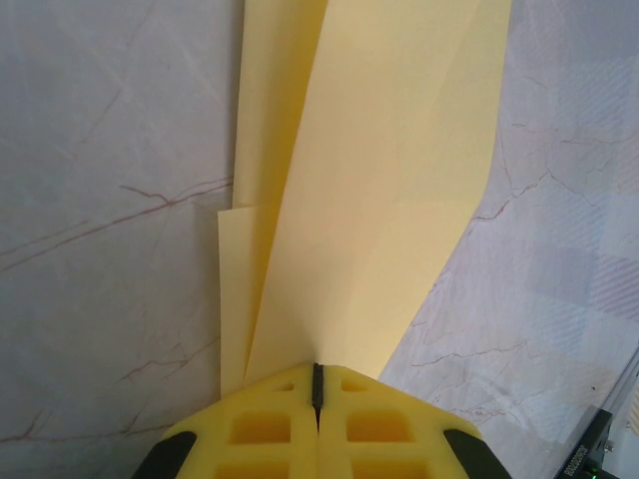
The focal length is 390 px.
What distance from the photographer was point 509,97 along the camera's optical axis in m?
0.14

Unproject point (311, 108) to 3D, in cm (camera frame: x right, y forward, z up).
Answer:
(-0.1, 7.7, 2.6)

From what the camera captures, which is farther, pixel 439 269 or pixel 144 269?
pixel 439 269

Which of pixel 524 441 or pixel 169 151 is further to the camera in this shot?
pixel 524 441

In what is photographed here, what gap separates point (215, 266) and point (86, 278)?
0.02 meters

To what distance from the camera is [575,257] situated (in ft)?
0.75

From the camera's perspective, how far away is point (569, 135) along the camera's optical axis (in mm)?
182

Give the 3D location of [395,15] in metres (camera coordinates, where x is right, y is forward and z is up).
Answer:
(0.018, 0.087, 0.051)

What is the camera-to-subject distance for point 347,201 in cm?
8.9

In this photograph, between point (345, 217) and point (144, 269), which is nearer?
point (144, 269)

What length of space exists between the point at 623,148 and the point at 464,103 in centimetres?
21.4

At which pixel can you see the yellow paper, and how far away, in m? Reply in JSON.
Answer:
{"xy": [379, 200], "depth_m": 0.096}

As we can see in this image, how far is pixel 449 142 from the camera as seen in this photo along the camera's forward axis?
0.369 ft

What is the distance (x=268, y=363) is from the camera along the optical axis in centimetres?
8.3

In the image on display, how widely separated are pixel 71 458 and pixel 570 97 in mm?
214

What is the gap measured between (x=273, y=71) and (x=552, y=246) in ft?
0.60

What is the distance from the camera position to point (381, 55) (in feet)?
0.28

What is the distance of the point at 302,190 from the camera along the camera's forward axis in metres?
0.08
